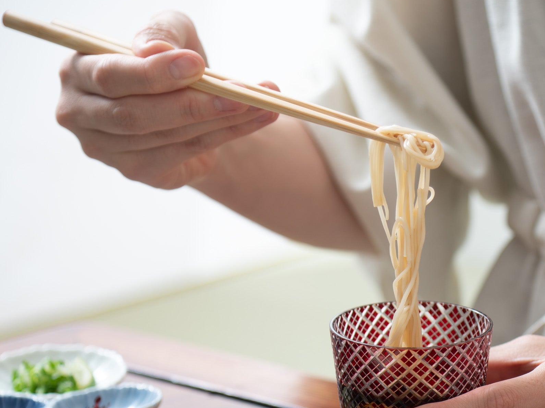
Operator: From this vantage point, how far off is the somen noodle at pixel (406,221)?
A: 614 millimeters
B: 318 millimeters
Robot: A: 614 millimeters
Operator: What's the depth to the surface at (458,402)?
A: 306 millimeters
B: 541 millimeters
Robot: B: 541 millimeters
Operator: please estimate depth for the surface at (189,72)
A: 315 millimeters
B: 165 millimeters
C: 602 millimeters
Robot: C: 602 millimeters
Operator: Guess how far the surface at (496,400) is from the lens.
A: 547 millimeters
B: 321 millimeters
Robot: A: 547 millimeters
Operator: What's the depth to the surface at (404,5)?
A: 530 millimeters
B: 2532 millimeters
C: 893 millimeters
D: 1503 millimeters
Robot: C: 893 millimeters
